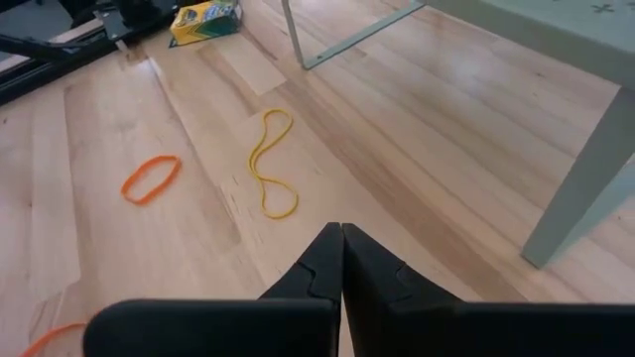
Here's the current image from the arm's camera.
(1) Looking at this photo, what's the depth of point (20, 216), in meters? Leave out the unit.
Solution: 0.346
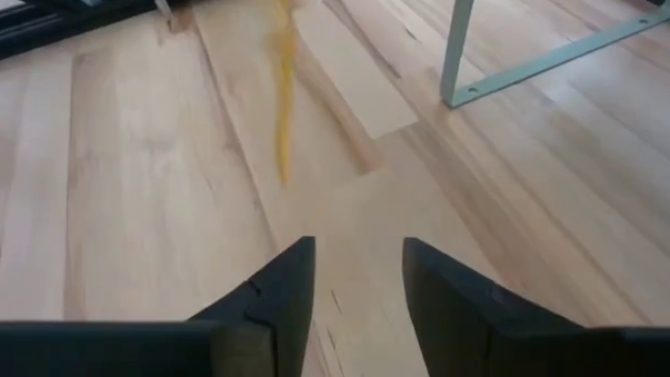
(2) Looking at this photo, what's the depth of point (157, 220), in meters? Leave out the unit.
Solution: 0.253
